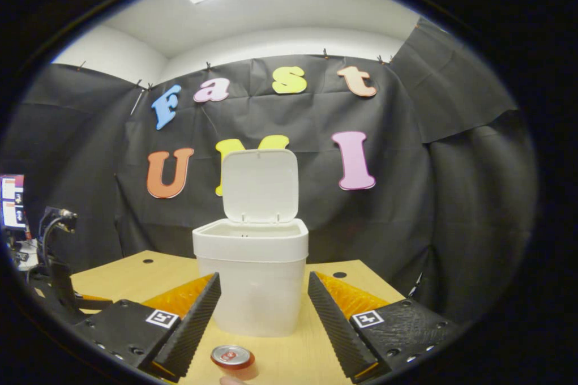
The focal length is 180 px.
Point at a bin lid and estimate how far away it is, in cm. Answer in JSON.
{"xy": [258, 170], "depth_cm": 43.9}
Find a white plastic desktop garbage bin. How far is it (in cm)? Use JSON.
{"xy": [251, 246], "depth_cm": 26.4}
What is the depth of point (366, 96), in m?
0.685
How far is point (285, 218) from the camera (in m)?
0.442
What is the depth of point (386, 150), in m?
0.670
